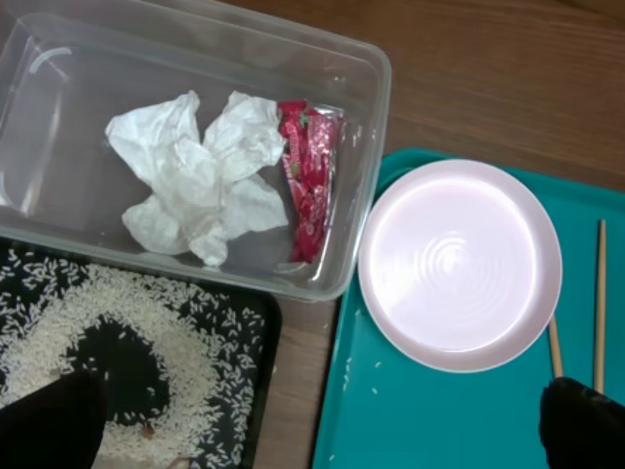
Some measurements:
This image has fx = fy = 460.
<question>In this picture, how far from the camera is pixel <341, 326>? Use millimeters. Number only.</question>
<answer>394</answer>
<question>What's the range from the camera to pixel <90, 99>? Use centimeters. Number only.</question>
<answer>40.0</answer>
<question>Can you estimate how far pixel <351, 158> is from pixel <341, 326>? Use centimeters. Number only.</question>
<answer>14.4</answer>
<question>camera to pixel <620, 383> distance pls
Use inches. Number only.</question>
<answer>16.5</answer>
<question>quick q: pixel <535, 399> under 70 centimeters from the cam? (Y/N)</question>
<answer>Y</answer>
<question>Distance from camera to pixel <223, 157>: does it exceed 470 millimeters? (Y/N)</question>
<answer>N</answer>
